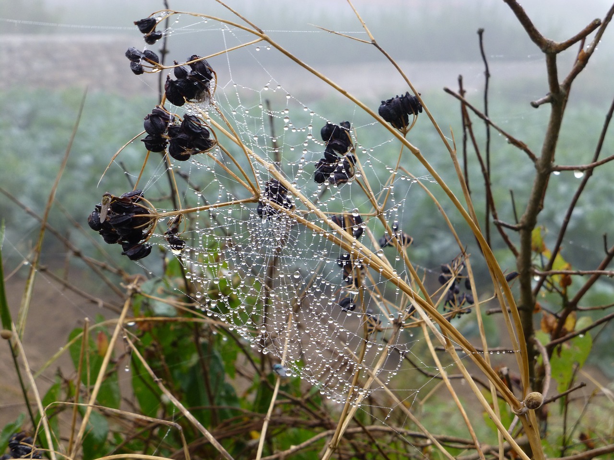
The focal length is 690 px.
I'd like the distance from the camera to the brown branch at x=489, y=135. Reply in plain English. 402 mm, roughly.
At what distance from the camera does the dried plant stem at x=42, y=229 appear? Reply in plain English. About 396 mm from the camera.
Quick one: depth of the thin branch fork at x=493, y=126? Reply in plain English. It's roughly 357 mm from the lens.
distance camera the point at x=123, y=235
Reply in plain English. 259 mm from the camera.
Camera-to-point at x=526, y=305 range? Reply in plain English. Approximately 354 mm.
